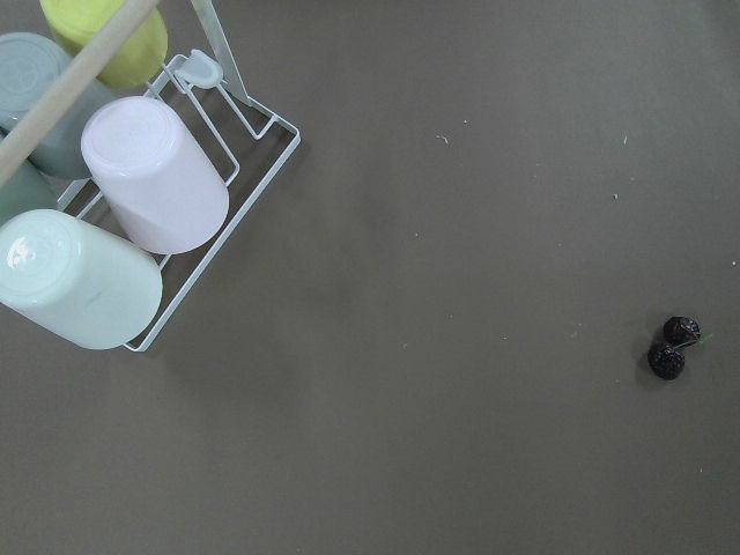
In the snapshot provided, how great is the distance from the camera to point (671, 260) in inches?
18.45

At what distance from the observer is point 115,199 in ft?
1.04

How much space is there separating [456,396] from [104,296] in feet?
0.89

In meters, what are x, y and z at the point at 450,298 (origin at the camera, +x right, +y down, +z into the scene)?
(0.067, 0.015, 0.455)

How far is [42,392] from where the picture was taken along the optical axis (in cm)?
42.8

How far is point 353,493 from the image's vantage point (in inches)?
16.68

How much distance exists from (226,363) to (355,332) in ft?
0.35

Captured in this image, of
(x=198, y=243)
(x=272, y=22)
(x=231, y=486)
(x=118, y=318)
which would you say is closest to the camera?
(x=118, y=318)

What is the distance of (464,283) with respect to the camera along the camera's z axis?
457 millimetres

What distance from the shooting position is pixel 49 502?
413 millimetres

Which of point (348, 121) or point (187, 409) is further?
point (348, 121)

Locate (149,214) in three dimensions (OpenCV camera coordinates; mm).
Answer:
(-135, -40, 328)

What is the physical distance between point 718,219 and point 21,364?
1.984 feet

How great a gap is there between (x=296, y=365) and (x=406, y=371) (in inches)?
3.55

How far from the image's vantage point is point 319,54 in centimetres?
49.0

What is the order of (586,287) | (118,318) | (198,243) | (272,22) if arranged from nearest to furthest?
(118,318) → (198,243) → (586,287) → (272,22)

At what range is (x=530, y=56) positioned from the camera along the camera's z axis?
49.8 centimetres

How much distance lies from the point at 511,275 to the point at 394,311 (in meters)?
0.10

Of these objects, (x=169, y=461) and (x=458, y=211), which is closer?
(x=169, y=461)

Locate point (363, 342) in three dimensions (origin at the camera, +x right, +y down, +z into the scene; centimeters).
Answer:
(-0.6, 5.2, 44.5)

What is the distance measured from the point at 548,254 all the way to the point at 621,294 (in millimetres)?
70

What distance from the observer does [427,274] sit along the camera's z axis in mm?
458

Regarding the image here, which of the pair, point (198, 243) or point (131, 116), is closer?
point (131, 116)
